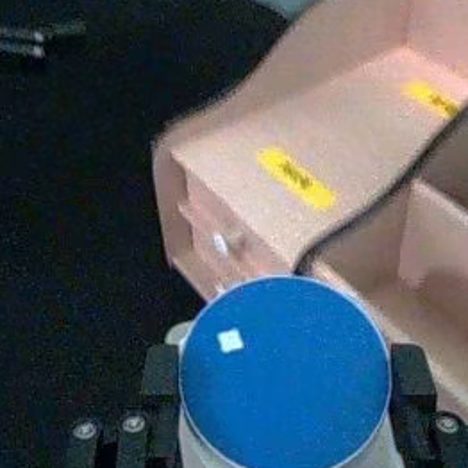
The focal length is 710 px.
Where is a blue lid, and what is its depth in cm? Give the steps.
Location: (283, 376)
Endpoints: (179, 376), (388, 376)
Apparent size = 388 − 179 = 209 px
Physical size ≈ 4.5 cm
Depth = focal length × physical size / apparent size = 710 × 4.5 / 209 = 15.3 cm
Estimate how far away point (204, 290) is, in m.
0.388
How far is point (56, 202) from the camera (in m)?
0.456
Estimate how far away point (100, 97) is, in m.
0.550
